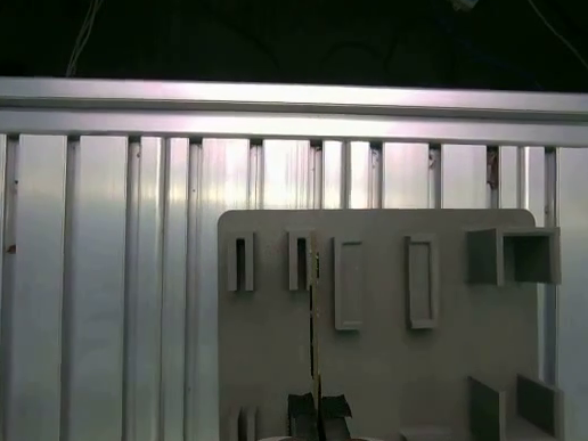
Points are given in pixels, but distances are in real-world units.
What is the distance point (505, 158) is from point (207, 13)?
103.9 cm

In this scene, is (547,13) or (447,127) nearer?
(447,127)

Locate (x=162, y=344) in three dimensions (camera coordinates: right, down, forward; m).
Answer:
(-0.086, 0.081, 0.289)

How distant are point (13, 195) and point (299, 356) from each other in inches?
8.50

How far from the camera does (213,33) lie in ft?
3.77

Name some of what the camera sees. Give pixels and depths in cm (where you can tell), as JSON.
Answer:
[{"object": "grey holder tray", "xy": [381, 361], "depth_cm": 28.4}, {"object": "ram", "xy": [315, 304]}]

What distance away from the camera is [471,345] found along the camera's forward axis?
0.942ft

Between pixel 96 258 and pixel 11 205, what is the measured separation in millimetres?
67

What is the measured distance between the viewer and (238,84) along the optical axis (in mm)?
302

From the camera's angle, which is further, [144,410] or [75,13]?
[75,13]

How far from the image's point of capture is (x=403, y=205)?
0.30 metres

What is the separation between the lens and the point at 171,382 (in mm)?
287

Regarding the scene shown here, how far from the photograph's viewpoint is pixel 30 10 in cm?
114.2

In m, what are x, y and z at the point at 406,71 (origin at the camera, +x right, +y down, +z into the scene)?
(0.284, -0.378, 1.160)

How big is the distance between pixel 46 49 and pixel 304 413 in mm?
1272

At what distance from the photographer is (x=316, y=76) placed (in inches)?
45.24

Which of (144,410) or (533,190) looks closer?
(144,410)

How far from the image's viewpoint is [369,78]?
3.788 feet
